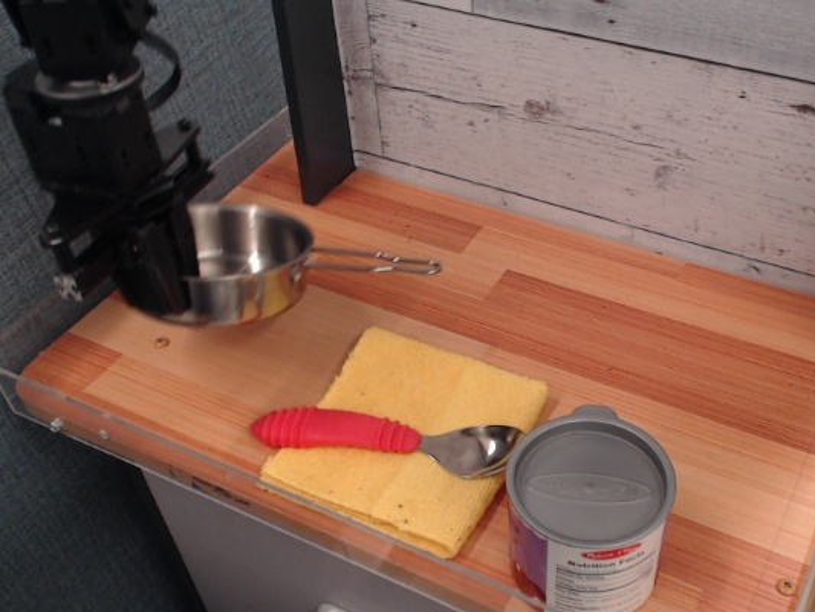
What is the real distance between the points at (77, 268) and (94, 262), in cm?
0.7
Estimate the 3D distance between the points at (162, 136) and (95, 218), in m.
0.066
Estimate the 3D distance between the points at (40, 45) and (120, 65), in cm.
2.7
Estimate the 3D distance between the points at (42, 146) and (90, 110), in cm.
3.6
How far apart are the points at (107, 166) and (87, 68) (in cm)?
3.8
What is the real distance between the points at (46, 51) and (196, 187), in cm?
9.7
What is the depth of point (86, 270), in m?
0.370
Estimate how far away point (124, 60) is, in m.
0.359
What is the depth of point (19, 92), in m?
0.359
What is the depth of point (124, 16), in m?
0.343
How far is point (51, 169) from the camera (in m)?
0.380
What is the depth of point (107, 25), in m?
0.343
